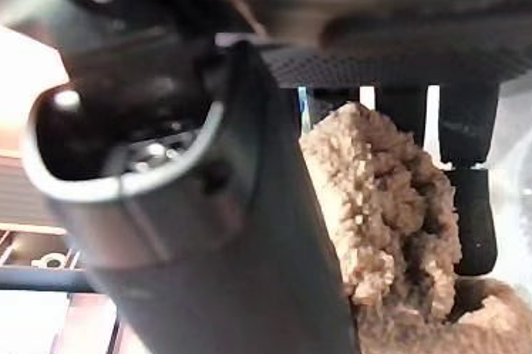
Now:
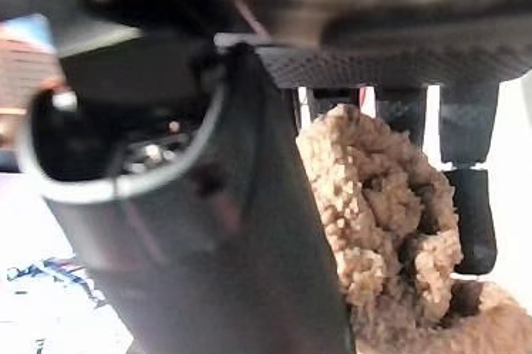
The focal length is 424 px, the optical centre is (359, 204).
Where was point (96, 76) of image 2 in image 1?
on the gripper
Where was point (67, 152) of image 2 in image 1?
on the gripper
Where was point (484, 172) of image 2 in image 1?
on the gripper
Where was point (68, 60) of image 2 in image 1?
on the gripper
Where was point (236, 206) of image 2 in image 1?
on the gripper
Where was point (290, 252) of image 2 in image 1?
on the gripper
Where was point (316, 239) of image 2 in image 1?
on the gripper
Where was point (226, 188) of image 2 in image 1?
on the gripper
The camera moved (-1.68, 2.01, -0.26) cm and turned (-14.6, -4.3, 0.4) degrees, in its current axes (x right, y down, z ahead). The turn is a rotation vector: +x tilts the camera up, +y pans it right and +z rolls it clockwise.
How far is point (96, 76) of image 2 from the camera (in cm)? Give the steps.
In image 1: it moves with the camera, so can't triangulate
Depth ≈ 5.1 cm
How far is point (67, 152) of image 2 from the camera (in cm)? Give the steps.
In image 1: it moves with the camera, so can't triangulate
Depth ≈ 5.3 cm
